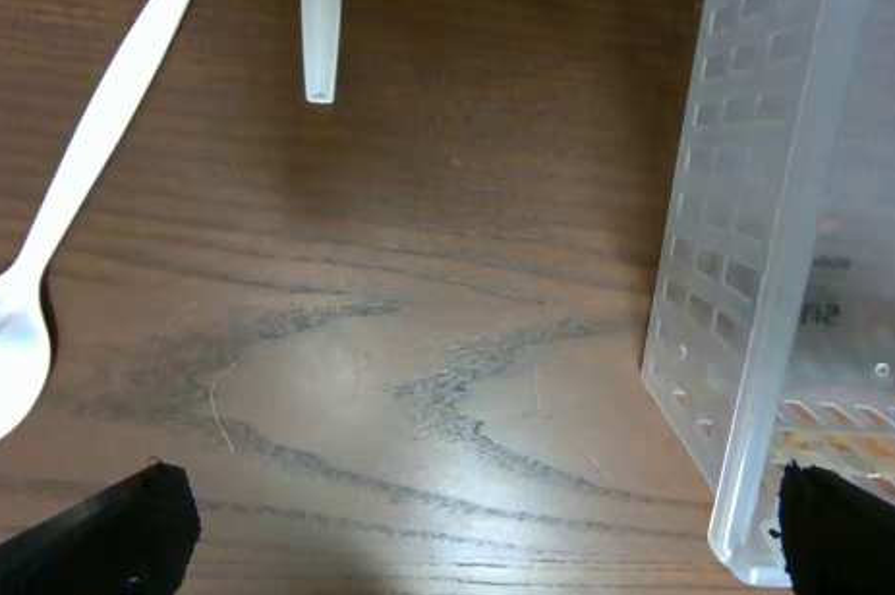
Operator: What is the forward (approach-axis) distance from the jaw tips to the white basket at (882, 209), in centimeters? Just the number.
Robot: 13.1
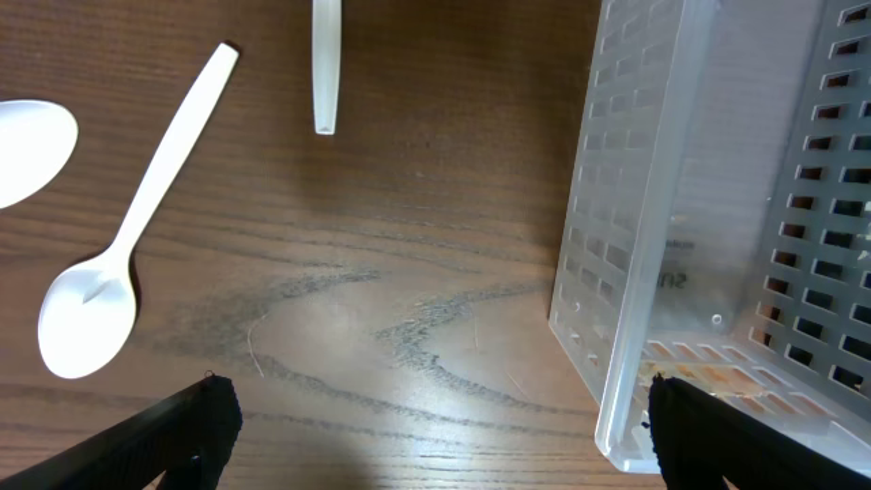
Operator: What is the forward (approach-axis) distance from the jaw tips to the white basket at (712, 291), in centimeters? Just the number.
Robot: 12.1
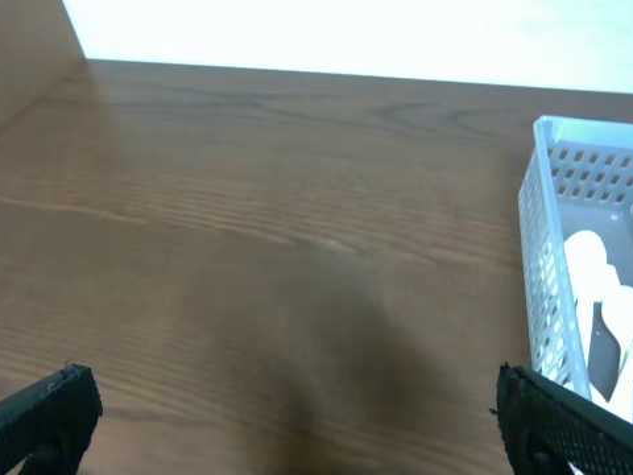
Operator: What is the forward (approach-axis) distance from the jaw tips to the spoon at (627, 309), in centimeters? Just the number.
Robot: 21.1
